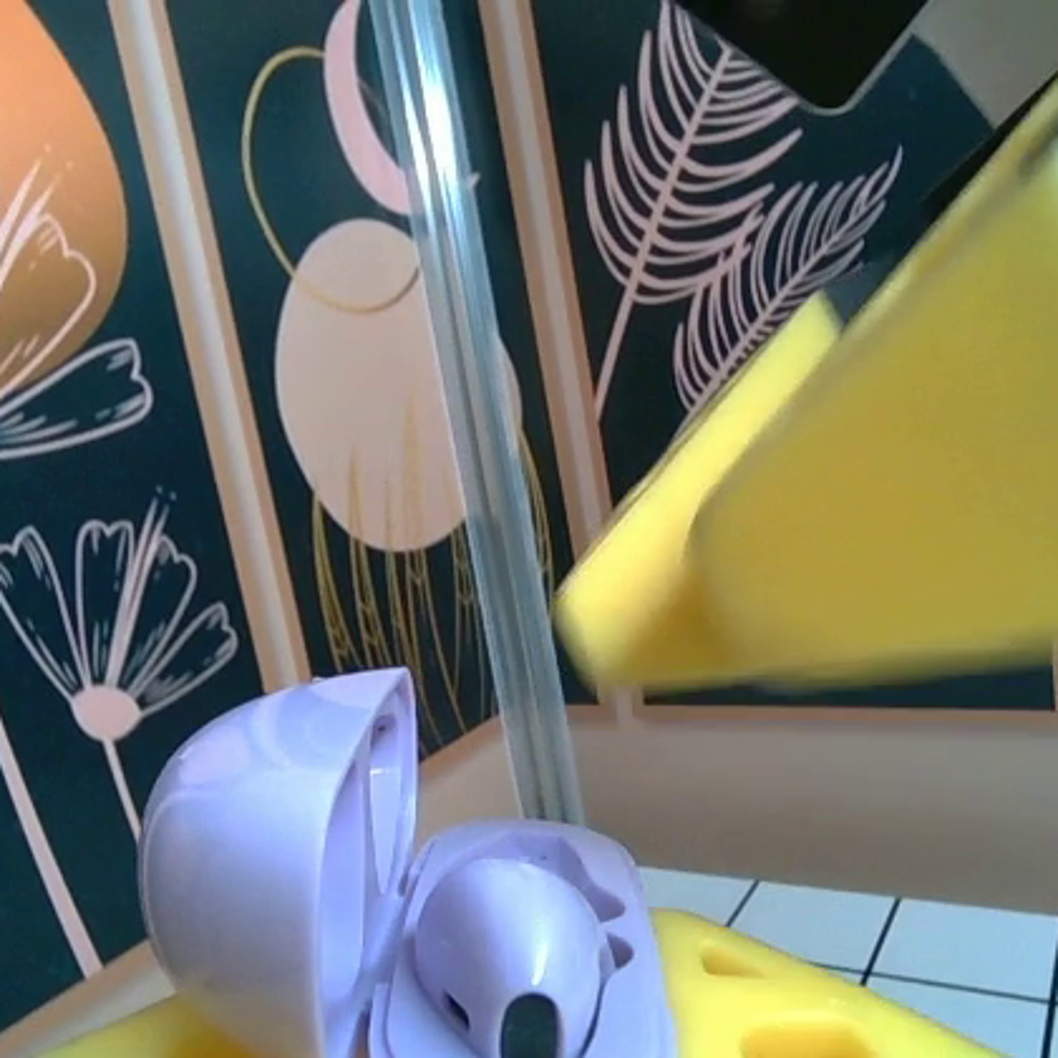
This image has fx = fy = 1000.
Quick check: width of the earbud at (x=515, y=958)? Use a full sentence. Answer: Side to side, the width of the earbud at (x=515, y=958) is about 1.3cm.
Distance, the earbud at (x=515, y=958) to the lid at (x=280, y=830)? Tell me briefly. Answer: Straight-line distance, the earbud at (x=515, y=958) to the lid at (x=280, y=830): 1.7cm.
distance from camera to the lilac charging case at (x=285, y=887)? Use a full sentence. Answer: The depth of the lilac charging case at (x=285, y=887) is 5.9cm.
